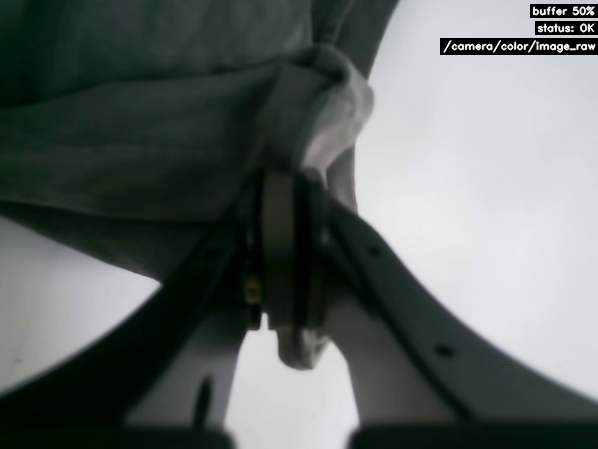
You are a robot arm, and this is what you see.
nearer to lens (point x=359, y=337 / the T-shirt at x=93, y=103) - point x=359, y=337
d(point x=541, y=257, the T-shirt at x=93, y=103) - 22.2 cm
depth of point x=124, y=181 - 15.0 cm
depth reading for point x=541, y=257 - 19.7 cm
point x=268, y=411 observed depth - 20.6 cm
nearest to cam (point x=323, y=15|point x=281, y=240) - point x=281, y=240
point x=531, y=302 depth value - 20.1 cm
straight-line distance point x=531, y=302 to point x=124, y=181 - 20.5 cm
